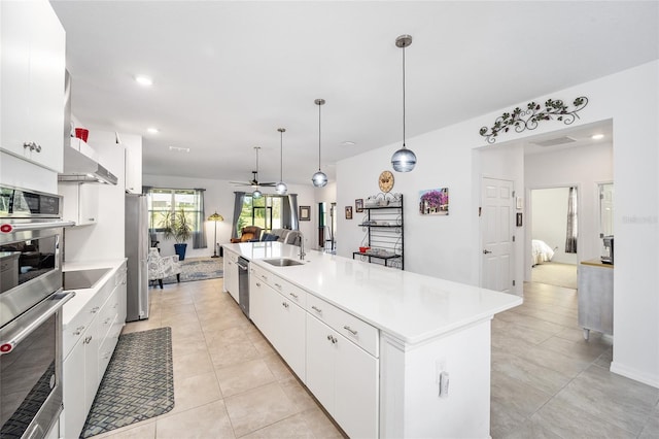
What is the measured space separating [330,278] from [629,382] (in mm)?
2658

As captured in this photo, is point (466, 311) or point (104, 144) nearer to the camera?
point (466, 311)

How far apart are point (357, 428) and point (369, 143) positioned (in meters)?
4.44

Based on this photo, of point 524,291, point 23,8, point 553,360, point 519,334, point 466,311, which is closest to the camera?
point 23,8

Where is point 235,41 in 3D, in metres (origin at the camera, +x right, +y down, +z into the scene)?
(-0.71, -1.34, 2.09)

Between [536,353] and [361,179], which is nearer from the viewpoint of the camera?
[536,353]

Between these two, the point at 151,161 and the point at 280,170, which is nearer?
the point at 151,161

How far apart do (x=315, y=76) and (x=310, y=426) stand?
2.82 meters

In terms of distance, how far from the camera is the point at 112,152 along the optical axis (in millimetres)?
3605

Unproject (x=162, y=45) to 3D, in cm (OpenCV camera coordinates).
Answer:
(-128, -132, 212)

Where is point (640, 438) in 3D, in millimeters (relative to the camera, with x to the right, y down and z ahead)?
(1958, 1376, 1751)

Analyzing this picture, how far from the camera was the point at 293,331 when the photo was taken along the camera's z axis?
7.35 feet

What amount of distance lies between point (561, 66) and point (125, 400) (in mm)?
4496

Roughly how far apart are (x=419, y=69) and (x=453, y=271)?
2849mm

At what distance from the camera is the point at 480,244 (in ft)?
12.8

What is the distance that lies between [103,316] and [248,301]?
1489mm

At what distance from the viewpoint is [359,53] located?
225 cm

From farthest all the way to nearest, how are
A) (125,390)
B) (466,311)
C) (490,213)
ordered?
(490,213) → (125,390) → (466,311)

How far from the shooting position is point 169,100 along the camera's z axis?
3111 millimetres

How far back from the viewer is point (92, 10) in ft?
5.82

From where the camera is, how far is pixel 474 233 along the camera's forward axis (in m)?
3.87

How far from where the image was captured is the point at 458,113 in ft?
11.9

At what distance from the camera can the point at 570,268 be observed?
7.11 metres
